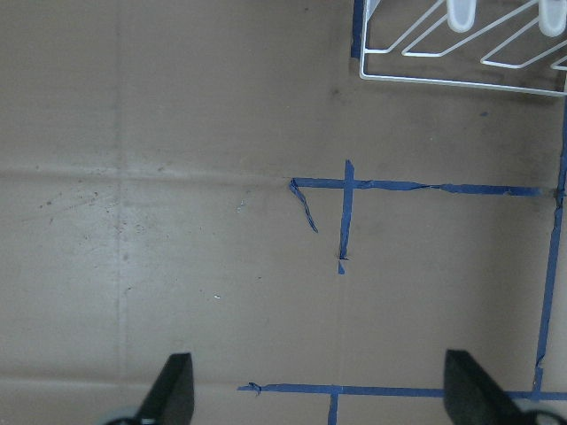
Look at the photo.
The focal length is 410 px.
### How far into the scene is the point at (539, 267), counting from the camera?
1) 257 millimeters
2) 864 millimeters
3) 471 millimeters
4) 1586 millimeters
3

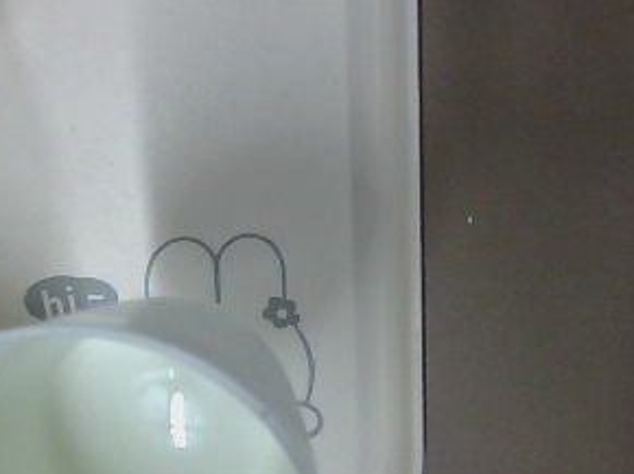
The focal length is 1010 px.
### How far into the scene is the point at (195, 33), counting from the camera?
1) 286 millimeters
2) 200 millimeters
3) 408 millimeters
1

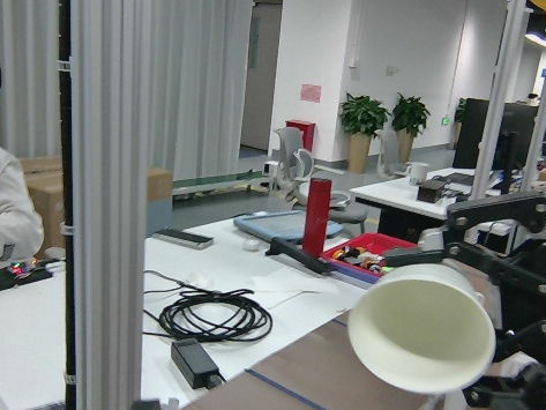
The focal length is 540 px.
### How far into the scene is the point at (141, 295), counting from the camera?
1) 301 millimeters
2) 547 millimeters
2

